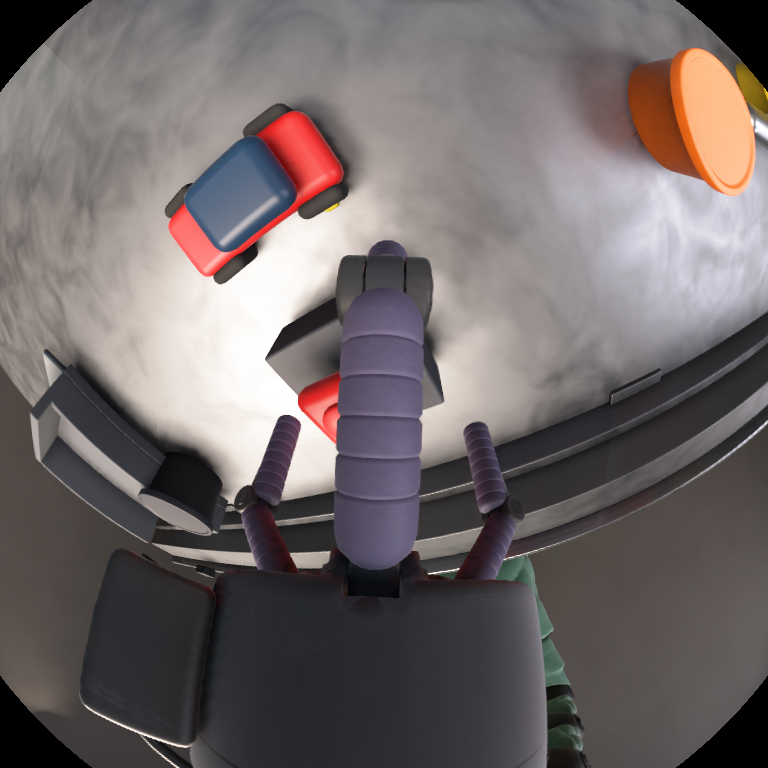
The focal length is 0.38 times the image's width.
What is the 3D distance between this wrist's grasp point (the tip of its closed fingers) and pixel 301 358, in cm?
5.4

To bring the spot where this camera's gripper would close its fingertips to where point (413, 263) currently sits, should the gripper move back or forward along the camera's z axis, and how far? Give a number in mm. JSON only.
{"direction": "back", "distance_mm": 87}

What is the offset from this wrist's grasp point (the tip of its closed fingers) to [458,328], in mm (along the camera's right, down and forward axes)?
(51, -37, 58)

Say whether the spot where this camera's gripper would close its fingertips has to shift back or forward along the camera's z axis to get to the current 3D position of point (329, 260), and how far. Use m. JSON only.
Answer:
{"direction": "forward", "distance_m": 0.029}

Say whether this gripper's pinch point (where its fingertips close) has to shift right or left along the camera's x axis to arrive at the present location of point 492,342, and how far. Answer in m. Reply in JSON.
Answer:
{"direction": "right", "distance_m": 0.078}

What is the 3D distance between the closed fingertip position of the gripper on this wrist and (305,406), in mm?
41

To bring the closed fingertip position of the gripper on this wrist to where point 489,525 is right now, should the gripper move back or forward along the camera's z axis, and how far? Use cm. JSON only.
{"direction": "back", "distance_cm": 2.9}

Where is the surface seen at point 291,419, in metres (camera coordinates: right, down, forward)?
(-0.048, 0.018, 0.144)

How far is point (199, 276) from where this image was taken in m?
0.164

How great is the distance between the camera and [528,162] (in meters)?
0.115

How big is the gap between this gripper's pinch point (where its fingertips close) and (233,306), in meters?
0.128

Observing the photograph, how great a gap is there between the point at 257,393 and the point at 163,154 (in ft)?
0.670

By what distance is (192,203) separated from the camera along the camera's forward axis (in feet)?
0.318

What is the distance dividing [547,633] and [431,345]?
65.4 centimetres

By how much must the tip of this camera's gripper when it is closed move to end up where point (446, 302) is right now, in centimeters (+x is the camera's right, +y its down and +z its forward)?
(4.0, -5.2, 4.5)

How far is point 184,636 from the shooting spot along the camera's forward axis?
0.027m

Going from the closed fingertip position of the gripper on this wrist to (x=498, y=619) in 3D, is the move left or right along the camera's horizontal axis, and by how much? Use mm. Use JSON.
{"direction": "right", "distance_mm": 18}

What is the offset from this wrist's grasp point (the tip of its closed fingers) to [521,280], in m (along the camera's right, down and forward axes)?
(0.088, -0.066, 0.032)

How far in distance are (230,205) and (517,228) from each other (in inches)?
6.07

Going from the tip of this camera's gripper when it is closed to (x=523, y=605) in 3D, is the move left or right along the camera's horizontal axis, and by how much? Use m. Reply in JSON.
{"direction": "right", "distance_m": 0.026}
